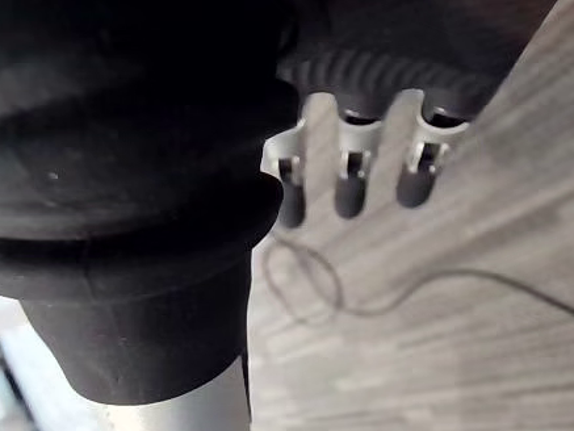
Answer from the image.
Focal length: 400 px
**Find out if the point at 547,276 is farther than 130 centimeters from the camera
(Y/N)**
N

**Estimate the extra distance from the camera to the point at 294,205 compared with the point at 114,310. Answer in centimetres.**
About 12.1 centimeters

**what is distance of the point at 445,139 to the camera
Answer in centimetres.**
About 15.7 centimeters

**Which one is closer to the lens, the point at 557,397 or the point at 460,107, in this image?**
The point at 460,107

**30 centimeters: is the point at 564,209 farther than that from the camera? (Y/N)**
Y

**I want to know how far the point at 294,205 is from the point at 557,397. Answer in centimetres.**
About 66.1 centimeters

